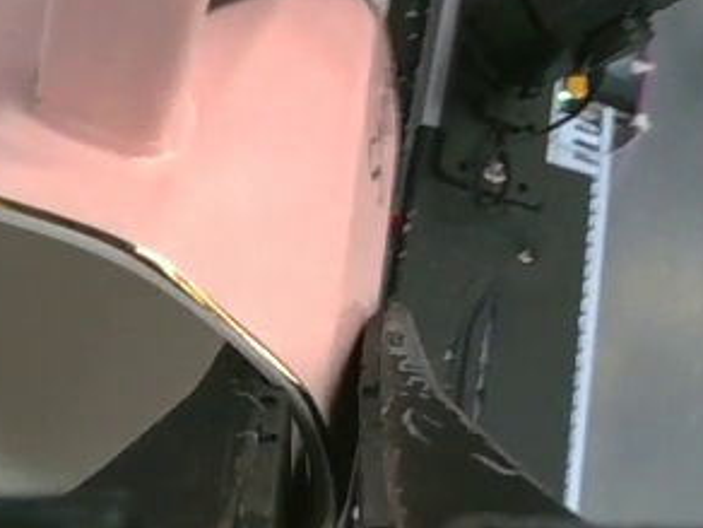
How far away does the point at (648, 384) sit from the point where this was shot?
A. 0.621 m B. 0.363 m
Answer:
A
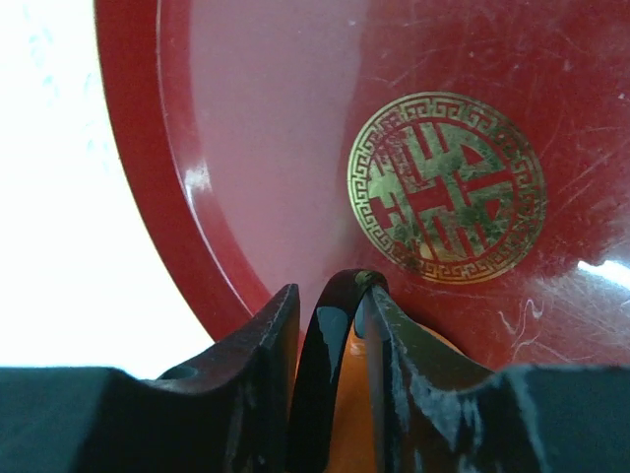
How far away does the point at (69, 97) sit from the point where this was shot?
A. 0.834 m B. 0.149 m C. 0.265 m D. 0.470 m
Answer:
C
